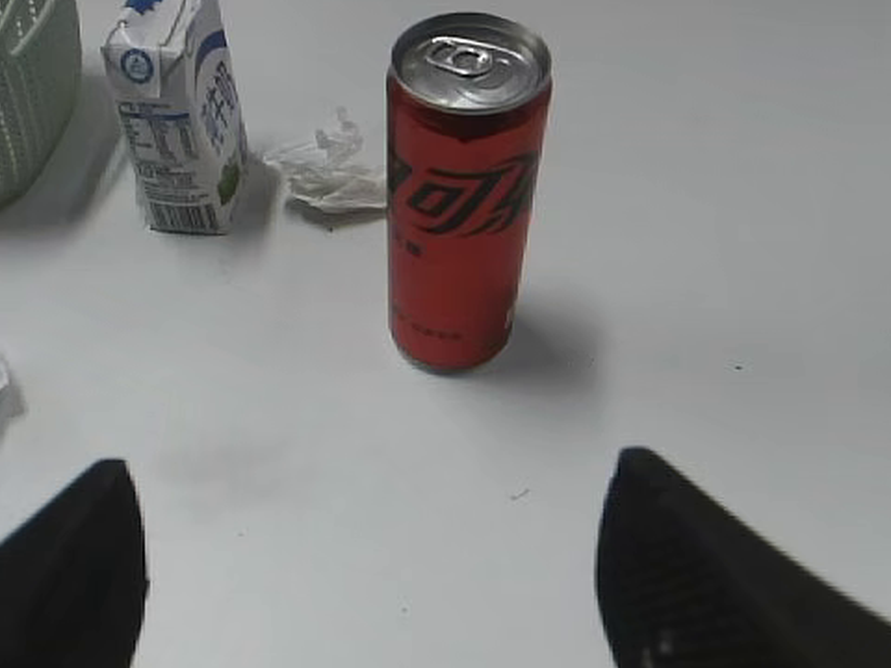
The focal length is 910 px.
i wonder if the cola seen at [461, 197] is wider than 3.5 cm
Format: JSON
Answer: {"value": true}
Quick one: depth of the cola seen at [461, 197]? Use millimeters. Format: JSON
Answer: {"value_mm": 318}
